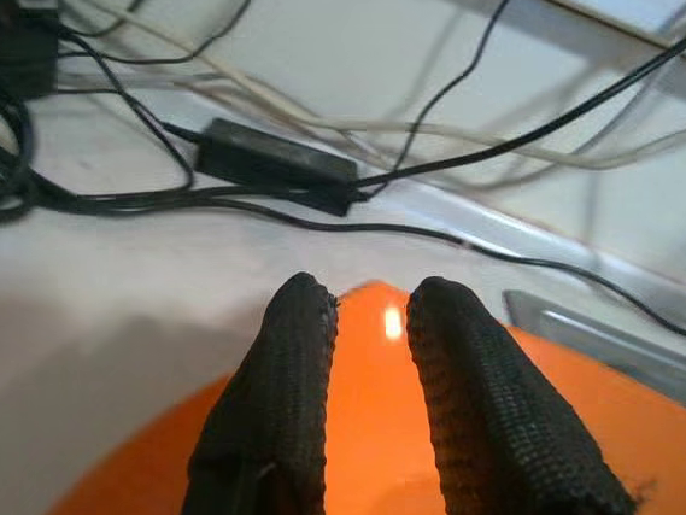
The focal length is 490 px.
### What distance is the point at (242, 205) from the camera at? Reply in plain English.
Roughly 36.0 cm from the viewpoint.

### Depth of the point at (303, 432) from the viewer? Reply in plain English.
The point at (303, 432) sits about 6.1 cm away.

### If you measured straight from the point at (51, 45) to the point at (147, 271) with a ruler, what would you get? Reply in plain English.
It comes to 23.6 cm.

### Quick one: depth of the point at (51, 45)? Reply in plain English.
About 37.8 cm from the camera.

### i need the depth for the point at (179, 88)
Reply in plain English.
Looks like 42.6 cm.

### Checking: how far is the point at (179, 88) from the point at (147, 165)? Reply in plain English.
Somewhere around 10.3 cm.

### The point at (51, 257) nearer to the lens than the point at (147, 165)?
yes

